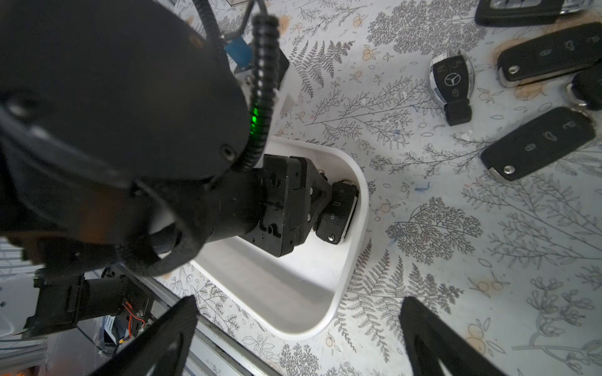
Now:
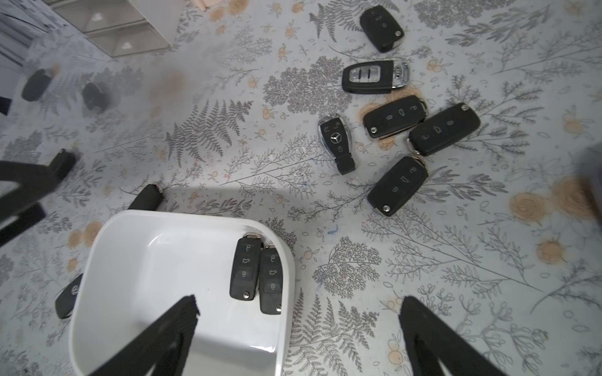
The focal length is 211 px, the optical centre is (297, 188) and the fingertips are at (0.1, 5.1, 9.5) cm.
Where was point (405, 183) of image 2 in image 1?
[550, 141]
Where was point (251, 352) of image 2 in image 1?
[309, 283]
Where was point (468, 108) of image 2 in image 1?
out of view
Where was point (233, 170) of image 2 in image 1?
[321, 112]
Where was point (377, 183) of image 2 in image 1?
[498, 141]
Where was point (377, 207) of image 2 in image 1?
[493, 167]
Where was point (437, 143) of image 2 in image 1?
out of view
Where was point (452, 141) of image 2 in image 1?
out of view
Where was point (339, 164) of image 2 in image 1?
[449, 111]
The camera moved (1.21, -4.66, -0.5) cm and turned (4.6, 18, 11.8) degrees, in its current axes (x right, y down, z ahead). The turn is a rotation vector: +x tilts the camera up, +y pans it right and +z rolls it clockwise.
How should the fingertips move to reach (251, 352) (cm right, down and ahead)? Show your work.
In image 1: (309, 283)
Lens distortion: small, but non-square pixels can throw off triangulation
Estimated depth ~ 23.6 cm
Right of the camera ~ -5.1 cm
Down from the camera ~ 17.1 cm
Offset = (right, down, depth) - fingertips = (-5.1, 17.1, 23.6) - (0.1, 5.1, 9.5) = (-5.2, 12.0, 14.1) cm
Between the fingers? no
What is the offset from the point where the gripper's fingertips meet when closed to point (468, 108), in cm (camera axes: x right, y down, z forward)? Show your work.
In image 1: out of view, so can't triangulate
Estimated depth ~ 22.0 cm
Right of the camera ~ 17.9 cm
Down from the camera ~ -7.8 cm
Offset = (right, down, depth) - fingertips = (17.9, -7.8, 22.0) - (0.1, 5.1, 9.5) = (17.8, -12.9, 12.5) cm
Between the fingers? no
